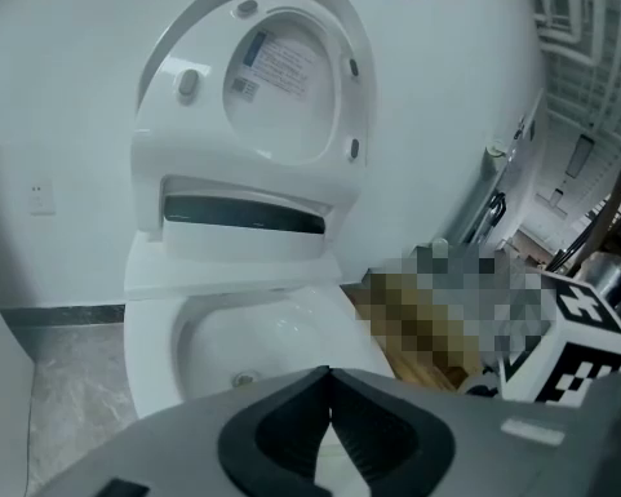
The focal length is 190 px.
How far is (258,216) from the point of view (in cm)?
33.3

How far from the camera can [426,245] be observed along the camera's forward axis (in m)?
1.289

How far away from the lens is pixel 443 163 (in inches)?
34.04

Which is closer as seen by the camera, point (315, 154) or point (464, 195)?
point (315, 154)

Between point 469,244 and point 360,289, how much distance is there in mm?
859

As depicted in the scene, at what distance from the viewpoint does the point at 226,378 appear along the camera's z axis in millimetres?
349

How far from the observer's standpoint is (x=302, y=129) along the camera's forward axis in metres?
0.378

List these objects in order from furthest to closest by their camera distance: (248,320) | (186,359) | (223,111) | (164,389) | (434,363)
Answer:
(434,363)
(248,320)
(186,359)
(223,111)
(164,389)

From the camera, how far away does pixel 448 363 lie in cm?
68.9

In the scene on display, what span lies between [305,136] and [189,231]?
28.2 cm

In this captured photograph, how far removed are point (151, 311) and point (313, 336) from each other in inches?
12.72

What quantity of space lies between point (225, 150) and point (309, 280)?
0.921 feet

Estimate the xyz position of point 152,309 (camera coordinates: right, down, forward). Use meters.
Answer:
(-0.226, 0.080, 0.229)

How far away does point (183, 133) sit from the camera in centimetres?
21.4

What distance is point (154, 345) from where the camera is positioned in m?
0.188

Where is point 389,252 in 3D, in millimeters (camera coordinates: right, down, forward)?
(465, 17, 1099)

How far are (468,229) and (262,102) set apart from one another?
4.440ft

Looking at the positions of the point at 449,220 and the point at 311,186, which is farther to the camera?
the point at 449,220

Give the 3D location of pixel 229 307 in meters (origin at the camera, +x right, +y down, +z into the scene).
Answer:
(-0.181, 0.128, 0.401)

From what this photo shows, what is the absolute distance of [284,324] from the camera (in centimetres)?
43.9

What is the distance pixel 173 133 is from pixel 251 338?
408 millimetres

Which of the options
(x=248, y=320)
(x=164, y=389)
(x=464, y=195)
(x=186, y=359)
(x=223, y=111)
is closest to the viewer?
(x=164, y=389)

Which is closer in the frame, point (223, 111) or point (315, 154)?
point (223, 111)
